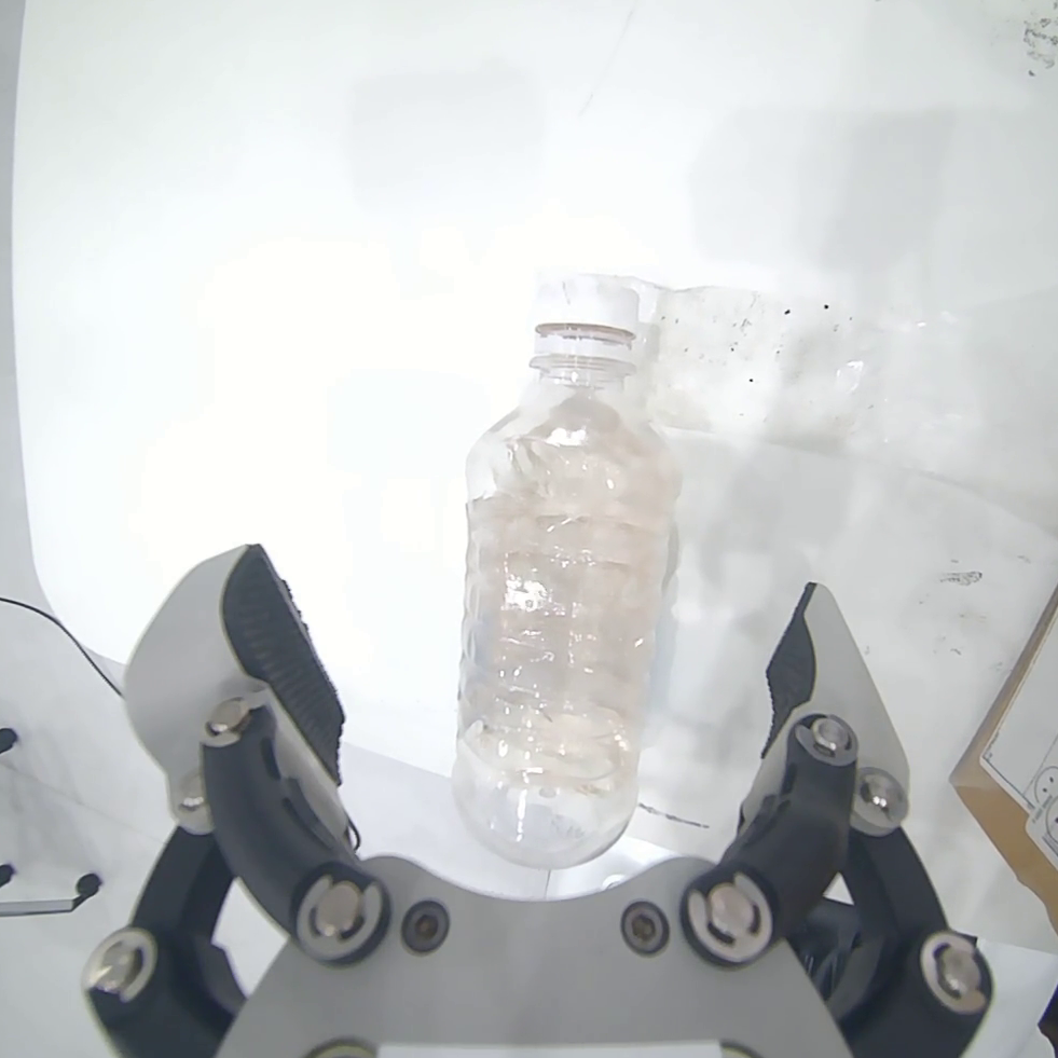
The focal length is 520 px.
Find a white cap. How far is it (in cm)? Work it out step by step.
Pixel: (581, 299)
Edges: (537, 297), (638, 307)
Apparent size = √((638 - 537)² + (307 - 297)²) = 101 px
Real size ≈ 2.8 cm
Depth = focal length × real size / apparent size = 520 × 2.8 / 101 = 14.4 cm
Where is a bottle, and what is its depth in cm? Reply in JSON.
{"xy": [572, 481], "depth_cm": 13.3}
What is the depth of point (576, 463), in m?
0.133
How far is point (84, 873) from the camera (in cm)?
139.0
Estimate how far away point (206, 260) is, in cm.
20.4
